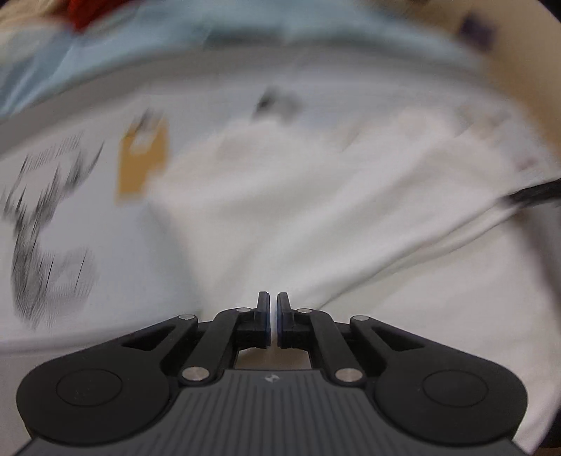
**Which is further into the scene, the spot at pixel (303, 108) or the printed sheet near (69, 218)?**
The spot at pixel (303, 108) is further.

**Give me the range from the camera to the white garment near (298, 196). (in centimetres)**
I'd estimate 22.9 centimetres.

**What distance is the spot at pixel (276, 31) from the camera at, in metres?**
It's roughly 0.420 metres from the lens.

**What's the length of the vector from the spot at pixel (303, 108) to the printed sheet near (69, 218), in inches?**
Around 12.5 inches.

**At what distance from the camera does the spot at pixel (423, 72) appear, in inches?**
About 18.6 inches from the camera.

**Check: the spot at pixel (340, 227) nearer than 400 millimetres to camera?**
yes

